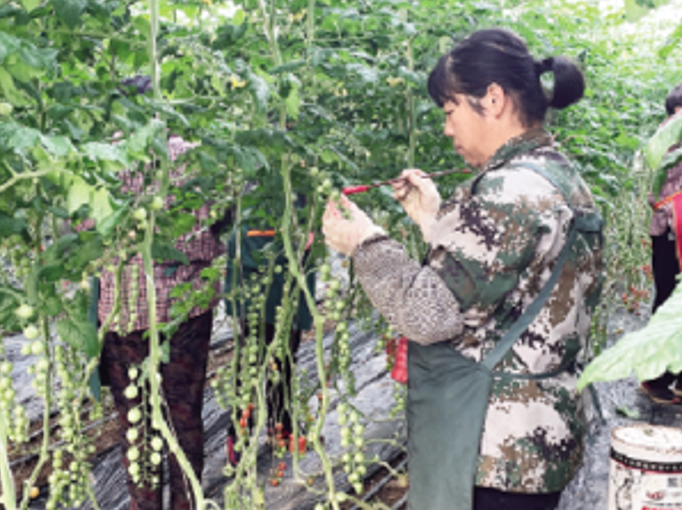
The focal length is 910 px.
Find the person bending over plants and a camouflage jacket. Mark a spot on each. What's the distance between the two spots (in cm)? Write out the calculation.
Person bending over plants: at (175, 373), depth ≈ 288.7 cm
Camouflage jacket: at (497, 293), depth ≈ 176.4 cm
Gap across the image ≈ 86.9 cm
Depth gap = 288.7 - 176.4 = 112.3 cm
Distance = √(gap across the image² + depth gap²) = √(86.9² + 112.3²) = 142.0 cm
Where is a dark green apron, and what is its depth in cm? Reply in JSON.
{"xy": [458, 433], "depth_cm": 179.2}
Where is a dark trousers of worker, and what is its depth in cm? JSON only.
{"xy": [175, 405], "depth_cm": 292.8}
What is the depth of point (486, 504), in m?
1.793
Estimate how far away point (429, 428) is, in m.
1.842
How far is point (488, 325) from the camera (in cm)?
180.9
